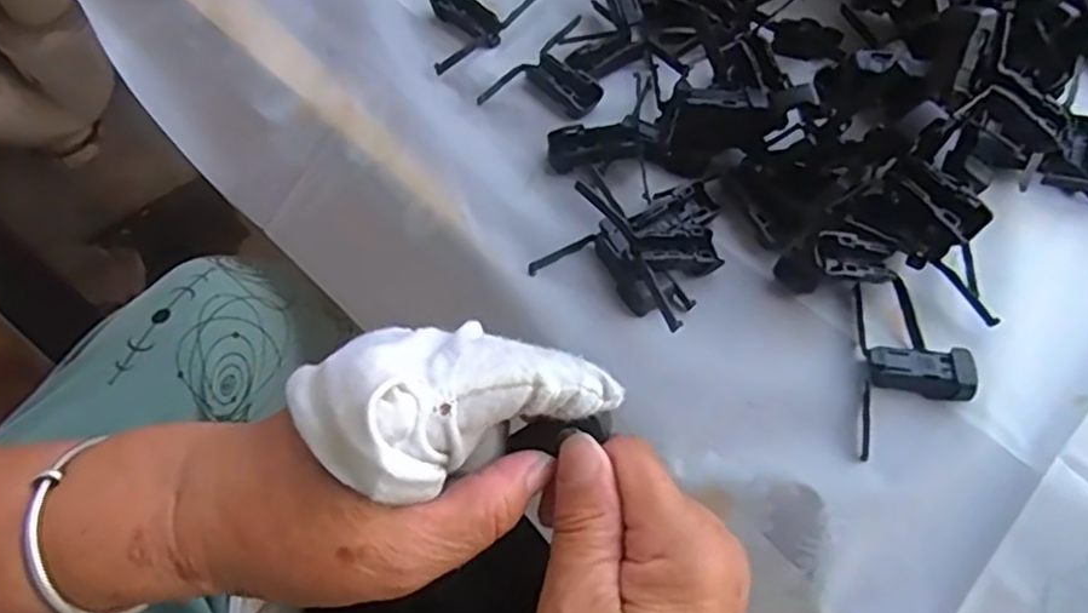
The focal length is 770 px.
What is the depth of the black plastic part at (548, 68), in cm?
42.7
